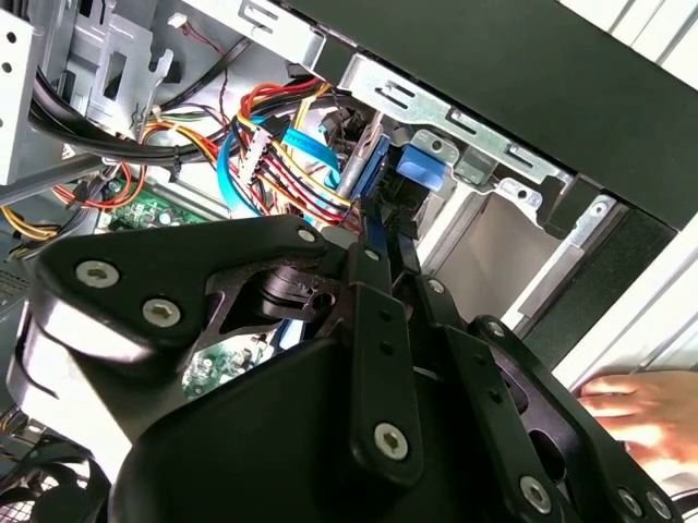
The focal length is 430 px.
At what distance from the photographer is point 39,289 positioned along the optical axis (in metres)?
0.064

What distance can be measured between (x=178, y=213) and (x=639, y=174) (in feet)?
0.956

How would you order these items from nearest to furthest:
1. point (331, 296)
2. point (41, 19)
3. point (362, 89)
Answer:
point (331, 296)
point (362, 89)
point (41, 19)

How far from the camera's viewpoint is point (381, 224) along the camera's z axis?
0.148 metres

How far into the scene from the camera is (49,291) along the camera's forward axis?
63mm

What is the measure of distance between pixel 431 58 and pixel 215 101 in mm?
217

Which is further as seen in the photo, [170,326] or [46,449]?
[46,449]

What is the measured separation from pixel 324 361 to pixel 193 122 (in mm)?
268

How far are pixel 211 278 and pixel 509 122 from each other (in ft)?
0.338

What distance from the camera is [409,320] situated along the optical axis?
11.9cm

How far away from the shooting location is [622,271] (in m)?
0.150

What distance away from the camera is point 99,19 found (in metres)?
0.279

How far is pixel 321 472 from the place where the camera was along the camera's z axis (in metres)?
0.063

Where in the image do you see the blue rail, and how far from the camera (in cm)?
(365, 185), 16.9 cm

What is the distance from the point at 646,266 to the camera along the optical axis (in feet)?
0.488

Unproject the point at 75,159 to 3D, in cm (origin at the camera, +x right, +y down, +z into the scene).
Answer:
(-16.9, -6.2, 26.6)

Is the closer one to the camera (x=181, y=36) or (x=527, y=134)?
(x=527, y=134)

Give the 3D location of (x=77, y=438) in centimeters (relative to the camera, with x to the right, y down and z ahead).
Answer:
(-4.4, 2.9, 7.0)
